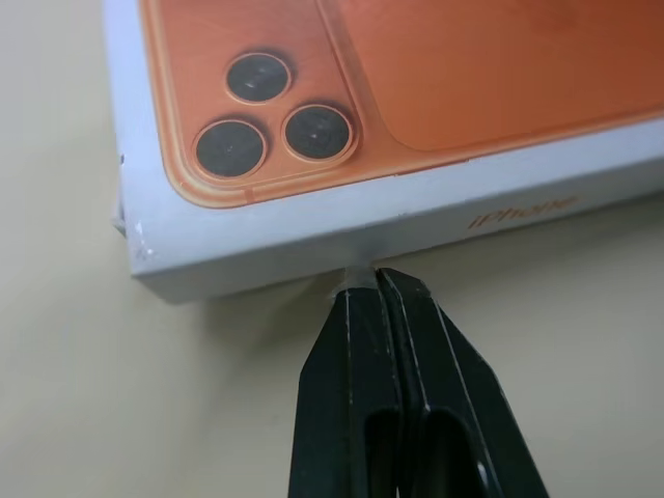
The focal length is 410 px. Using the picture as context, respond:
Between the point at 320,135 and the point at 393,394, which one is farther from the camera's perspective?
the point at 320,135

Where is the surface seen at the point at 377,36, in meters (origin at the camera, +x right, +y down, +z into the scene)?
(0.011, -0.054, 0.102)

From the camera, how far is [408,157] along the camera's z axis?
8.9cm

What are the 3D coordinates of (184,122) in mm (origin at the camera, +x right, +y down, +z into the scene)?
(-32, -28, 90)

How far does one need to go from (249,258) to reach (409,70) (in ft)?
0.196

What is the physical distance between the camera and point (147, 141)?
88 mm

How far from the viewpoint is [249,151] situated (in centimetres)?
8.7

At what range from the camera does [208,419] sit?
104mm

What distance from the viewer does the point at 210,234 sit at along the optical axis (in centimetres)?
8.0

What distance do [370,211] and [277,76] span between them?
1.61 inches

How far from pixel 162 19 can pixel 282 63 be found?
0.033 metres

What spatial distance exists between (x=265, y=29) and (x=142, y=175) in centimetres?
4.8

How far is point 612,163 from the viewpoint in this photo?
0.289 feet

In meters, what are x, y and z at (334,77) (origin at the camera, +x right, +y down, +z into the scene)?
(0.001, -0.041, 0.096)

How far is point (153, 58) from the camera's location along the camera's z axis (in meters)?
0.096

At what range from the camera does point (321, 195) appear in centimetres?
8.4

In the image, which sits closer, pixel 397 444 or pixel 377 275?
pixel 397 444

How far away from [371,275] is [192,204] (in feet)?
0.130

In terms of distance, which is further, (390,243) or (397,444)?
(390,243)

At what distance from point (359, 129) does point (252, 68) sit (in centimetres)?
3.0

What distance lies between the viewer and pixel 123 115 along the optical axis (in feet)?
0.301
